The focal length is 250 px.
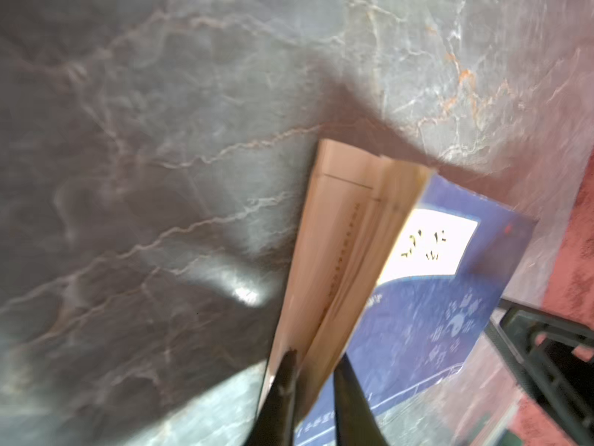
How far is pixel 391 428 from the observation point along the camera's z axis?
18.2cm

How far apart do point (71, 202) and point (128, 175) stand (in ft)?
0.040

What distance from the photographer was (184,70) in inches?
2.52

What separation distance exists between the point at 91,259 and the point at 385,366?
14.0cm

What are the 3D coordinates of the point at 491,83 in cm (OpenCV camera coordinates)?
(11.4, -7.6, 13.7)

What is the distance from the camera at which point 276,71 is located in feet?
0.246

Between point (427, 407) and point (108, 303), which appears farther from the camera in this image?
point (427, 407)

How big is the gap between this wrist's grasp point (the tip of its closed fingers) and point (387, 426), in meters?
0.135

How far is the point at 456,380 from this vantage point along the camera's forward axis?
0.236m

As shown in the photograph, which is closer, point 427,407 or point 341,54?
point 341,54

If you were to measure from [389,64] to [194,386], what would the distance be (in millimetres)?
132

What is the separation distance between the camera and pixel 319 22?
78 millimetres

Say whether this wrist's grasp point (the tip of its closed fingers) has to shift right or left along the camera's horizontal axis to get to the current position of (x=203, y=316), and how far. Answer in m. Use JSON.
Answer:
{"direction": "left", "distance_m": 0.036}

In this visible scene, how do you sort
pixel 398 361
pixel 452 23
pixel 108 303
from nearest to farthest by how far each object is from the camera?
pixel 108 303 → pixel 452 23 → pixel 398 361

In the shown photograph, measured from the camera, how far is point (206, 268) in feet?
0.262

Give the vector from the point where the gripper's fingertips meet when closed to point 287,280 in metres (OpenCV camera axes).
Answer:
(-0.010, -0.030, 0.003)

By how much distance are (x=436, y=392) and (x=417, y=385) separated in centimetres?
6.8

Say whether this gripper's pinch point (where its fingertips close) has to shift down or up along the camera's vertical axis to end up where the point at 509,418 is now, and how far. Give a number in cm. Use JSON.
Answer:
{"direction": "down", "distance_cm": 30.2}

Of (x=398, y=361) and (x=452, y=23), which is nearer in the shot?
(x=452, y=23)

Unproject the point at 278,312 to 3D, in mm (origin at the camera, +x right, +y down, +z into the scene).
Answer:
(-7, 33, 99)

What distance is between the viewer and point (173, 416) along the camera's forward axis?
0.087m

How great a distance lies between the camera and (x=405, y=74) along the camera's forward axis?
102 millimetres

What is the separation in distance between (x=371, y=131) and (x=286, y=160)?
0.040 m

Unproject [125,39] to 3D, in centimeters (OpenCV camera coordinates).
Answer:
(-3.7, -3.8, 5.7)

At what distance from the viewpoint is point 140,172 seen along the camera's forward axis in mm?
65

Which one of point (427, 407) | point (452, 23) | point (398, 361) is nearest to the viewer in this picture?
point (452, 23)

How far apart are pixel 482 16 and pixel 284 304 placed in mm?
161
